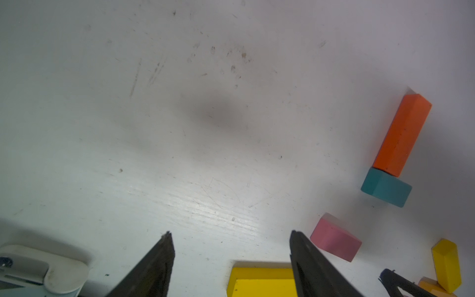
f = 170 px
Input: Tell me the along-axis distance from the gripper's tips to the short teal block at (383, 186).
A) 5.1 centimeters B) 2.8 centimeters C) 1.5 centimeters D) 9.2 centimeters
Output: D
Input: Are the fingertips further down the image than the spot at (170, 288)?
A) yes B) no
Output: B
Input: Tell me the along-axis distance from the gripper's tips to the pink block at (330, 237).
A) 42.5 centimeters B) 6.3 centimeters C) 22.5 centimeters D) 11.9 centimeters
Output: B
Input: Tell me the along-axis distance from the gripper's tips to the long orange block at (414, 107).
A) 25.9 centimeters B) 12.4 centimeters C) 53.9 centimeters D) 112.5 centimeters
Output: B
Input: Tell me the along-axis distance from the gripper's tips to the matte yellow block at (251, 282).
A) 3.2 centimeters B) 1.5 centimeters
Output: A
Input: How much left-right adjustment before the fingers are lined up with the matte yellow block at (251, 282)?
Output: Right: 1.6 centimeters
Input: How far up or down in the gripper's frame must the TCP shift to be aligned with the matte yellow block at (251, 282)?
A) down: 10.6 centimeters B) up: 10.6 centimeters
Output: A
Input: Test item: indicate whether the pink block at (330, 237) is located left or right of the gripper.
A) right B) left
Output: A
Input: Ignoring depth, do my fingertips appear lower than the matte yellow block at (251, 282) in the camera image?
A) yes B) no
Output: B
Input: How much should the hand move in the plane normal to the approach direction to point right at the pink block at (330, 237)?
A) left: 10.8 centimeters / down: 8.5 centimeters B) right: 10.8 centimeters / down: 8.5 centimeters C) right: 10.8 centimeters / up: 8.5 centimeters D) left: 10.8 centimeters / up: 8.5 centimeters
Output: B
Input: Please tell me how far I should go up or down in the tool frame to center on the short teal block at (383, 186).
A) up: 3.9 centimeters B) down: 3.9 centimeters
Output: B
